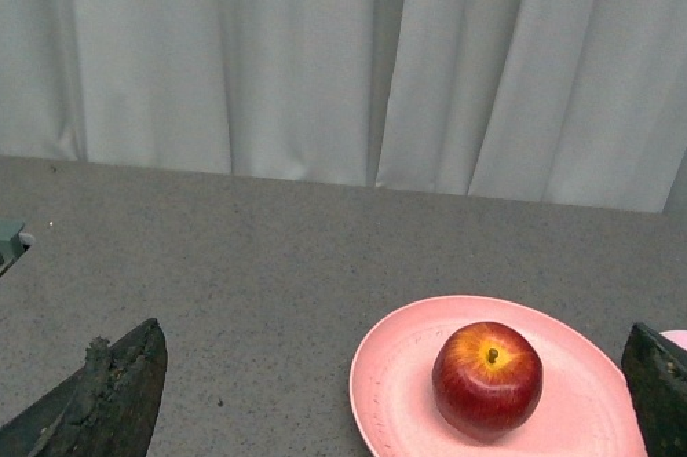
Q1. Would the apple be to the right of the fingers in this picture?
A1. Yes.

Q2. up or down in the image to move the gripper toward the apple?
A2. Down.

